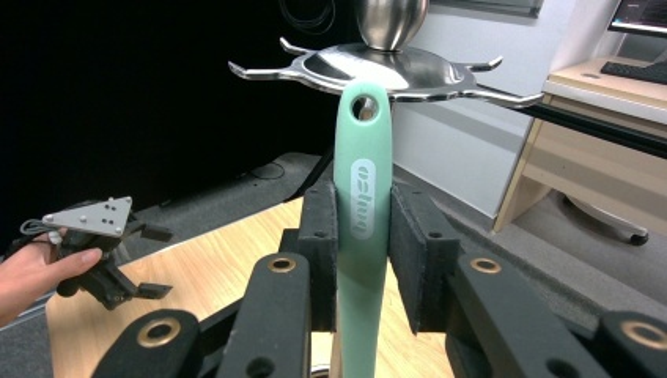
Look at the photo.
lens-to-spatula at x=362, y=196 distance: 10 centimeters.
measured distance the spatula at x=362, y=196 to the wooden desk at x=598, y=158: 145 centimeters.
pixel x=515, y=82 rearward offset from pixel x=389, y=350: 85 centimeters.
